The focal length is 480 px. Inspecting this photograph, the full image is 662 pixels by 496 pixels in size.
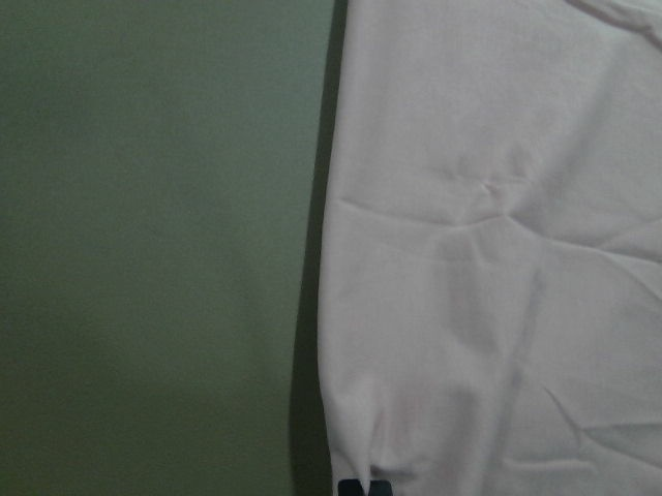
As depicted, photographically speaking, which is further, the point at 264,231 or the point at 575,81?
the point at 575,81

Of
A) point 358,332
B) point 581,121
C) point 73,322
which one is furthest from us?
point 581,121

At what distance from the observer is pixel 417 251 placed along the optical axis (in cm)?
18.7

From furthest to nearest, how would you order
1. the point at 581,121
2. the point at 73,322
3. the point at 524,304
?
the point at 581,121 → the point at 524,304 → the point at 73,322

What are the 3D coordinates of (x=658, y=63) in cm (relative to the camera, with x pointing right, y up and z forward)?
(16.2, 9.3, 23.7)

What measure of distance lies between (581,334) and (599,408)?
0.100 ft

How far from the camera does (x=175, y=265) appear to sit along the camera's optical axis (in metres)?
0.164

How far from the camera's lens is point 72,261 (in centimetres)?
15.6

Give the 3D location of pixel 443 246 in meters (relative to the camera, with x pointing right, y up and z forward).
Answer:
(0.044, 0.002, 0.190)

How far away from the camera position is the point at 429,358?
179 mm

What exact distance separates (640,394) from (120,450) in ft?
0.668

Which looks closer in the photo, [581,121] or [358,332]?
[358,332]

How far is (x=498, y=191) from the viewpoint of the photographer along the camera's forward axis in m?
0.200

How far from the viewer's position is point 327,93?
189mm

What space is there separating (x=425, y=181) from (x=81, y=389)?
14.2cm

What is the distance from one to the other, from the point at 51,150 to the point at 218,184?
55 mm

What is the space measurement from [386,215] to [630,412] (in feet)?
0.434

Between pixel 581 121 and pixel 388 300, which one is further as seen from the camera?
pixel 581 121

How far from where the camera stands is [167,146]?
170mm

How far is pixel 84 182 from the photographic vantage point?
6.34 inches

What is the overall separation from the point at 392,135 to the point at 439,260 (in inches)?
2.08

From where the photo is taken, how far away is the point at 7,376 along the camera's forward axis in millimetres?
147

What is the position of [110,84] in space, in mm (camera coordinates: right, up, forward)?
(-78, 59, 168)
